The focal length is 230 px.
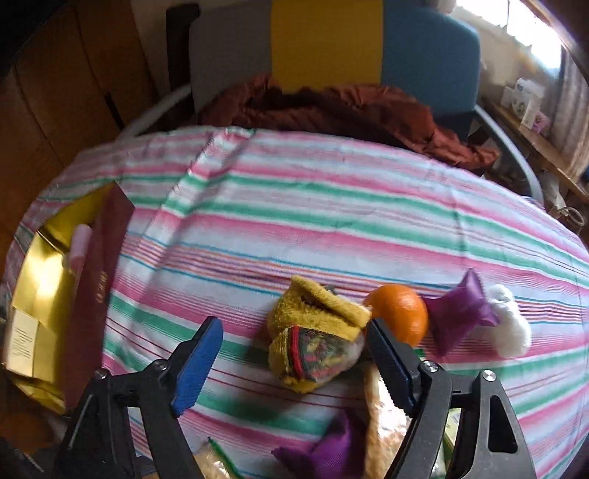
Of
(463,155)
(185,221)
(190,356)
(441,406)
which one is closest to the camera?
(441,406)

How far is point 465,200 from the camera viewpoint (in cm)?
23.4

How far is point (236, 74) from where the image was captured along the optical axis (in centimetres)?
63.6

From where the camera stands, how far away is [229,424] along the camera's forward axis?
13.0 cm

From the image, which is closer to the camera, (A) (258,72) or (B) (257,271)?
(B) (257,271)

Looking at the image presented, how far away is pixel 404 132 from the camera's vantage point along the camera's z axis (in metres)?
0.338

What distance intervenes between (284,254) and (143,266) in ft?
0.514

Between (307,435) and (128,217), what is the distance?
1.026 ft

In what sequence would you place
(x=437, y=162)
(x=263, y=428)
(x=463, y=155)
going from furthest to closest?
1. (x=463, y=155)
2. (x=437, y=162)
3. (x=263, y=428)

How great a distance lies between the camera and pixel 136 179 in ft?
0.964

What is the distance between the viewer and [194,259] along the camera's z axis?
0.203 m

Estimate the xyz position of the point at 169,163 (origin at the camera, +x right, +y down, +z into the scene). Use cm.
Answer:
(-19.8, -15.0, 29.9)

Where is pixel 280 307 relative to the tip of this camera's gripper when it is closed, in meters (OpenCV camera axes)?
(-0.010, -0.004, 0.017)

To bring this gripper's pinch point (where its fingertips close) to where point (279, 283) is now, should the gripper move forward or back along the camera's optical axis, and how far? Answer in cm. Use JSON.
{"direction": "forward", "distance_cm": 6.1}

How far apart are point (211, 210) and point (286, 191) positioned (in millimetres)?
85

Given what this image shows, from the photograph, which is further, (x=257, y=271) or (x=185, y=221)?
(x=185, y=221)

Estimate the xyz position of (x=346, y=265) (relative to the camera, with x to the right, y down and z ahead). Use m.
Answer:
(0.047, 0.006, 0.197)

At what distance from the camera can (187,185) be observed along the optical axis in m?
0.266

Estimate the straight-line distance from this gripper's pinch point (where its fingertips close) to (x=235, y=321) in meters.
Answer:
0.067

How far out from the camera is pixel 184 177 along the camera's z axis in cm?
26.9

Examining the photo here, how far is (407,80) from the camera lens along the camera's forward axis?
1.679ft

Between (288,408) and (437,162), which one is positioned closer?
(288,408)

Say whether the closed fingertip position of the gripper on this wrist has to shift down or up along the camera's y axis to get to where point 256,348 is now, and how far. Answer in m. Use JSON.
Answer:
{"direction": "down", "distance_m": 0.032}

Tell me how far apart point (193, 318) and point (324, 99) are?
1.392ft

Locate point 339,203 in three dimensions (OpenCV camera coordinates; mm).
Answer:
(49, -58, 233)

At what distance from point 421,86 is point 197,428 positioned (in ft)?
3.125

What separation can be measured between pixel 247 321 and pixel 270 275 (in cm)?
4.4
